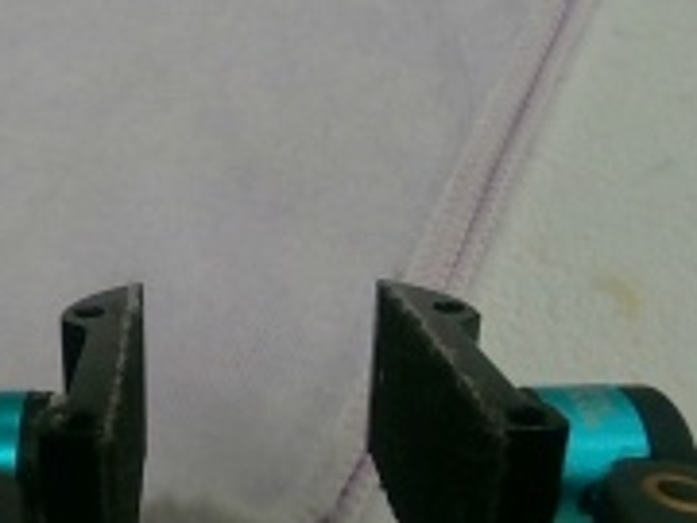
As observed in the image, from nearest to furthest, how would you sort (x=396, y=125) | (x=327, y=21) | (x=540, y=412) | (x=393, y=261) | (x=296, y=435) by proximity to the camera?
(x=540, y=412) → (x=296, y=435) → (x=393, y=261) → (x=396, y=125) → (x=327, y=21)

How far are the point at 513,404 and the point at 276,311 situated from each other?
8.6 cm

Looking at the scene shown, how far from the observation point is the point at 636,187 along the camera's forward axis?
0.18 m

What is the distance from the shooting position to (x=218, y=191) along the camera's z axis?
7.04 inches

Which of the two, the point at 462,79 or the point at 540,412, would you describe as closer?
the point at 540,412

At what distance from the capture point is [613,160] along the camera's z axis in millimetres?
183

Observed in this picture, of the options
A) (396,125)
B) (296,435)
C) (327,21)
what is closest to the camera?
(296,435)

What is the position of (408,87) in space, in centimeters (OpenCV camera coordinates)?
(1.2, -3.9, 19.8)

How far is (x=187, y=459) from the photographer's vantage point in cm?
14.0

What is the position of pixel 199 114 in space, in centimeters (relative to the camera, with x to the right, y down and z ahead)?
(-3.5, -3.4, 19.5)

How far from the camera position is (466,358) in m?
0.09

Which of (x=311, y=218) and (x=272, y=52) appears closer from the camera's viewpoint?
(x=311, y=218)

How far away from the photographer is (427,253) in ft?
0.55

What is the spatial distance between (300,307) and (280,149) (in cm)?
4.3

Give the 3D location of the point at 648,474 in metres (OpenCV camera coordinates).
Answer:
(0.025, 0.018, 0.076)

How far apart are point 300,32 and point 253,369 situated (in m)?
0.10

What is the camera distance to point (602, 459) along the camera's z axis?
80 mm

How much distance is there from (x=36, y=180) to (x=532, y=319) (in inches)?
4.25

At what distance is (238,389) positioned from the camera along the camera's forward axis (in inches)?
5.85

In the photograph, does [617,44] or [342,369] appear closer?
[342,369]

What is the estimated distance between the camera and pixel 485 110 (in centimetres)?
19.3

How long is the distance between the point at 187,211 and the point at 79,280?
2.7 centimetres
